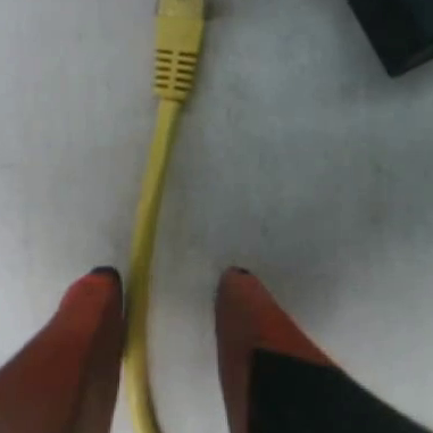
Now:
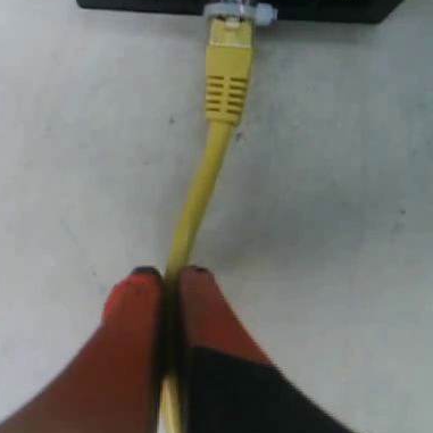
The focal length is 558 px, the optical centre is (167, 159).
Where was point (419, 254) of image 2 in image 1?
out of view
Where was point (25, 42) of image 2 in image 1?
[303, 88]
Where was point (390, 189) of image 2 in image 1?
out of view
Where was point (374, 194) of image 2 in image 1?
out of view
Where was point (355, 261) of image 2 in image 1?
out of view
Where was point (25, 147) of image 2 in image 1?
[359, 200]
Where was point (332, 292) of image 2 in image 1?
out of view
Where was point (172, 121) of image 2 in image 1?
out of view
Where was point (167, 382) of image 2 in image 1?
on the gripper
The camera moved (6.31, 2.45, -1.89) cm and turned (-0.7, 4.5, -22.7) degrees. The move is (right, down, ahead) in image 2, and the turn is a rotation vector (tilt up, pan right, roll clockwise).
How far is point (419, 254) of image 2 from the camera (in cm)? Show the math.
Same point in image 1: out of view, so can't triangulate
Depth by eye ≈ 14.2 cm
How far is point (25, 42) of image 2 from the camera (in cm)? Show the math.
Same point in image 1: (303, 88)
Lens distortion: small
With the camera's turn undone = (303, 88) rotated by (0.7, -4.5, 22.7) degrees = (276, 131)
Shift in x = 276 - 25 = 251 px
Pixels from centre = 276 - 167 = 109 px
Depth = (focal length * move right - pixels from centre * move ahead) / shift = (558 * 6.31 - 109 * (-1.89)) / 251 = (3520.98 - (-206.01)) / 251 = 3726.99 / 251 = 14.8 cm
